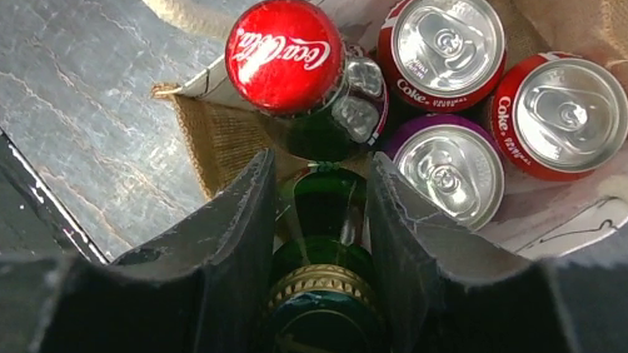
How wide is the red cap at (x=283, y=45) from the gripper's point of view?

26 mm

